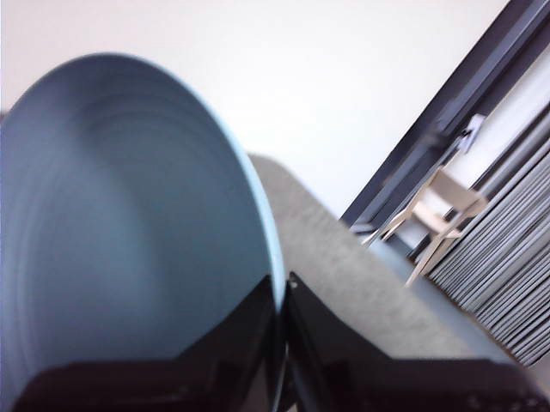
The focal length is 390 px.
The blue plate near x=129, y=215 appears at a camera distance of 18.8 centimeters.
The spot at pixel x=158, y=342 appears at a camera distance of 17.7 centimeters.
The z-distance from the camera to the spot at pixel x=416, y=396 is 5.2 centimeters.
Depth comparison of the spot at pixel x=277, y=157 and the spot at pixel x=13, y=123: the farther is the spot at pixel x=277, y=157.
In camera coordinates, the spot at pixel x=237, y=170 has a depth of 14.6 centimeters.
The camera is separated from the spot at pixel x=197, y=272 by 17.3 centimeters.
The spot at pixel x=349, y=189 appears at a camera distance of 140.5 centimeters.
